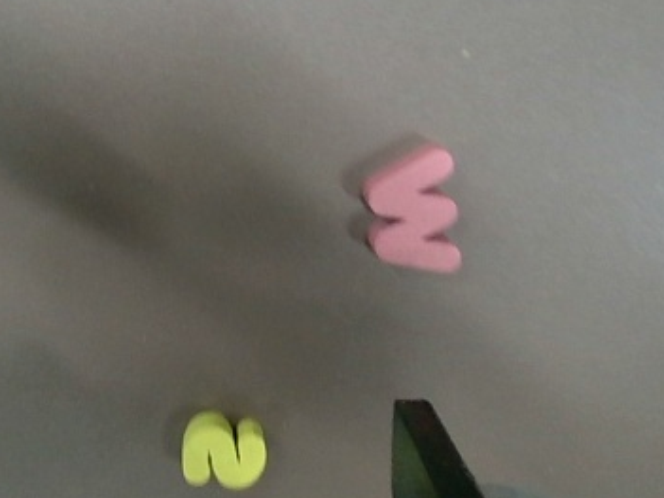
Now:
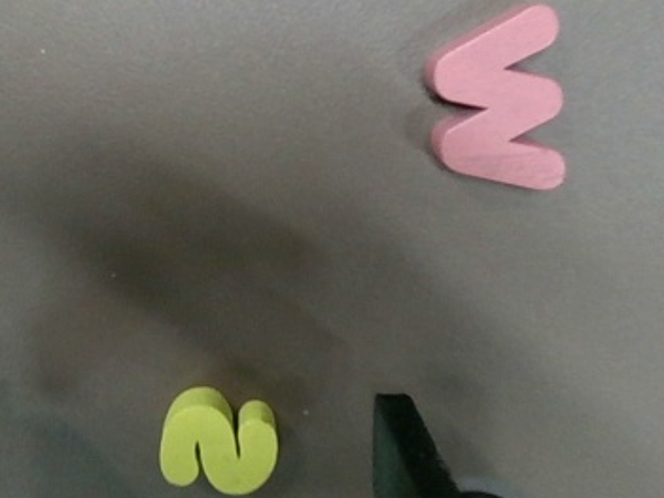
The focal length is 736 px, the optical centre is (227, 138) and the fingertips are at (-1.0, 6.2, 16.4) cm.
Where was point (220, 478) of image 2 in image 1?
[226, 477]
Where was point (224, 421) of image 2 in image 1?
[227, 435]
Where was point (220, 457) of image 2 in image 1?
[225, 462]
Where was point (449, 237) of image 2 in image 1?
[383, 303]
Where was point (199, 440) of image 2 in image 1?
[210, 450]
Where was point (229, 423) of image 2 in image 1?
[231, 436]
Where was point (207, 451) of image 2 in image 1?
[216, 458]
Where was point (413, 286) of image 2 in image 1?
[358, 337]
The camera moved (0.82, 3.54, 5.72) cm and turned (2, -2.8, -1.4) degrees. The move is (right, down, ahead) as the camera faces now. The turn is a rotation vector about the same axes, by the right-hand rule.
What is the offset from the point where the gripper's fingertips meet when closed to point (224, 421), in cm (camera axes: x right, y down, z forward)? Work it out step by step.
Same point in image 1: (227, 435)
Lens distortion: small
Without the rotation = (227, 435) rotated by (-2, 2.8, 1.4) degrees = (256, 466)
Parallax in y = 466 − 421 = 45 px
Pixels from centre = 466 − 138 = 328 px
Depth = (focal length × move down − pixels from centre × move ahead) ÷ parallax = (736 × 3.54 − 328 × 5.72) ÷ 45 = (2605.44 − 1876.16) ÷ 45 = 729.28 ÷ 45 = 16.2 cm
Right of the camera = (x − centre x) × depth ÷ focal length = (224 − 227) × 16.2 ÷ 736 = -0.1 cm
Down from the camera = (y − centre y) × depth ÷ focal length = (421 − 138) × 16.2 ÷ 736 = 6.2 cm
Offset = (right, down, depth) − fingertips = (-0.1, 6.2, 16.2) − (-1.0, 6.2, 16.4) = (0.9, 0.0, -0.2) cm
Between the fingers? yes
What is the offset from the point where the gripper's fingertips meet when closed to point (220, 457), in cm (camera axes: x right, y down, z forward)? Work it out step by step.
Same point in image 1: (225, 462)
Lens distortion: small
Without the rotation = (225, 462) rotated by (-2, 2.8, 1.4) degrees = (253, 494)
Parallax in y = 494 − 457 = 37 px
Pixels from centre = 494 − 138 = 356 px
Depth = (focal length × move down − pixels from centre × move ahead) ÷ parallax = (736 × 3.54 − 356 × 5.72) ÷ 37 = (2605.44 − 2036.32) ÷ 37 = 569.12 ÷ 37 = 15.4 cm
Right of the camera = (x − centre x) × depth ÷ focal length = (220 − 227) × 15.4 ÷ 736 = -0.1 cm
Down from the camera = (y − centre y) × depth ÷ focal length = (457 − 138) × 15.4 ÷ 736 = 6.7 cm
Offset = (right, down, depth) − fingertips = (-0.1, 6.7, 15.4) − (-1.0, 6.2, 16.4) = (0.9, 0.5, -1.0) cm
Between the fingers? yes
